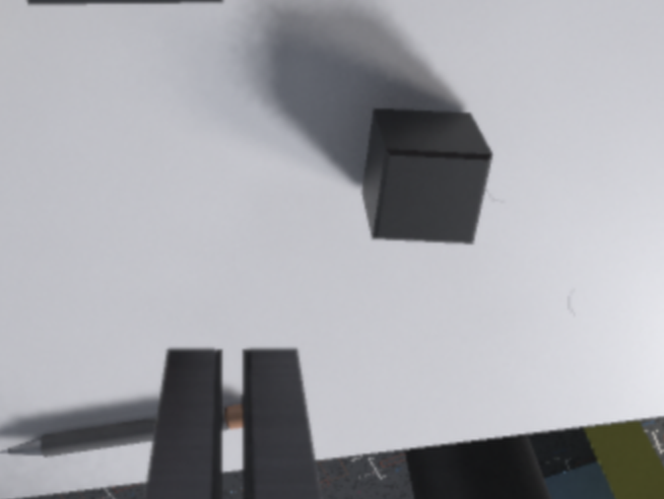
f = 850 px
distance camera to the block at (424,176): 21.1 centimetres
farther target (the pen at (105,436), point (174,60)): the pen at (105,436)
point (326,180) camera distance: 23.9 centimetres
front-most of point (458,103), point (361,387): point (458,103)
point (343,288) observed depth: 26.1 centimetres
